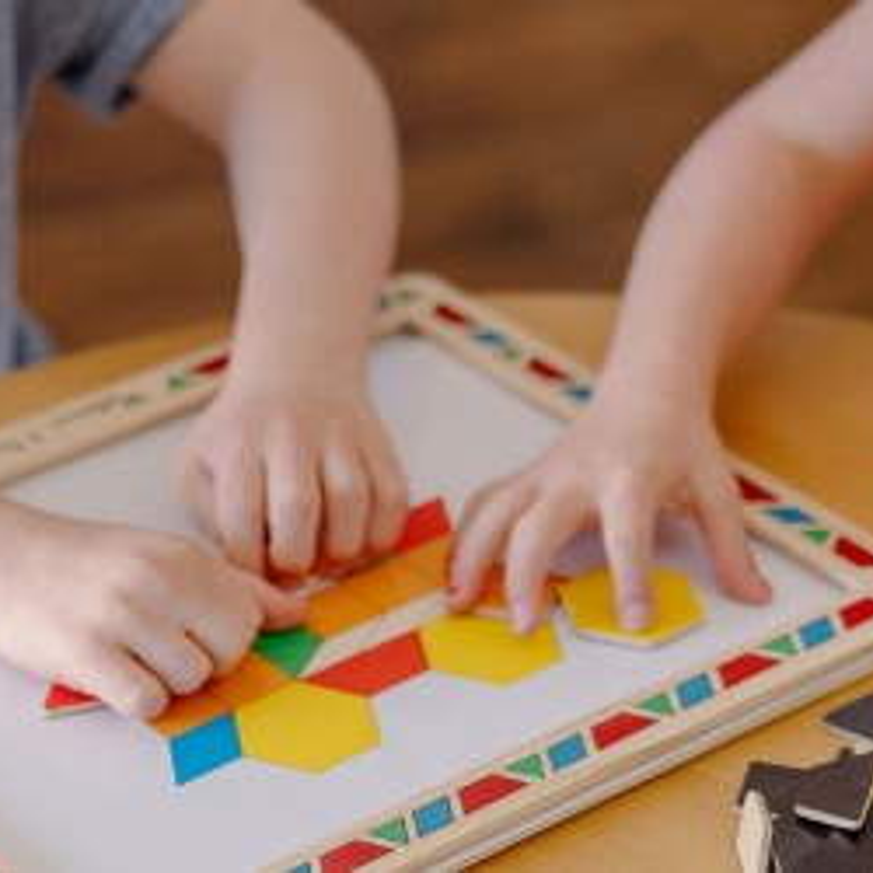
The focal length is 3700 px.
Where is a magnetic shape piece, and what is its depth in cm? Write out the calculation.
Position in the image: (605, 609)
Edge pixels: (563, 605), (700, 609)
Size in pixels = √((700 - 563)² + (609 - 605)²) = 137 px
Physical size ≈ 4.6 cm
Distance = focal length × physical size / size in pixels = 3700 × 4.6 / 137 = 124.2 cm
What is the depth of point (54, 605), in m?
1.21
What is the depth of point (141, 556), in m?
1.22
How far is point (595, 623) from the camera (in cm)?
122.7
